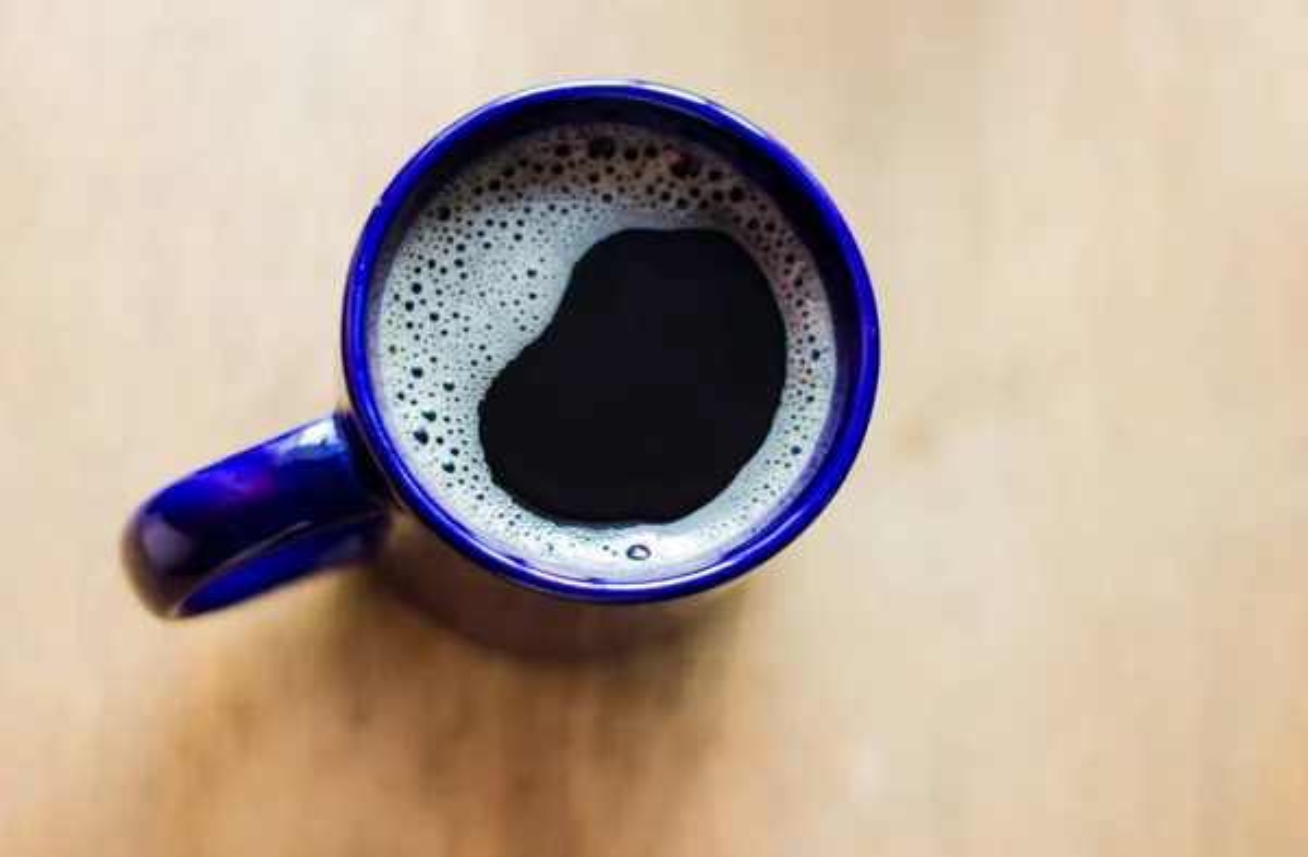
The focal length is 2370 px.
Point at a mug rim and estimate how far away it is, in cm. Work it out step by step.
Position in the image: (522, 565)
Opposite edges: (347, 282), (866, 421)
Size in the image = √((866 − 347)² + (421 − 282)²) = 537 px
True size ≈ 8.2 cm
Distance = focal length × true size / size in the image = 2370 × 8.2 / 537 = 36.2 cm
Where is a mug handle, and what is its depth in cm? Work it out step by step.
Position in the image: (256, 520)
Opposite edges: (129, 576), (371, 469)
Size in the image = √((371 − 129)² + (576 − 469)²) = 265 px
True size ≈ 4.1 cm
Distance = focal length × true size / size in the image = 2370 × 4.1 / 265 = 36.7 cm
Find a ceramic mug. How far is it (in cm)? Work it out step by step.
Position in the image: (365, 461)
Opposite edges: (129, 578), (836, 212)
Size in the image = √((836 − 129)² + (578 − 212)²) = 796 px
True size ≈ 12.3 cm
Distance = focal length × true size / size in the image = 2370 × 12.3 / 796 = 36.6 cm
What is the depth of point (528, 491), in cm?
38.6
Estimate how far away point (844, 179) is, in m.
0.437
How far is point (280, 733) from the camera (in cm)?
42.2
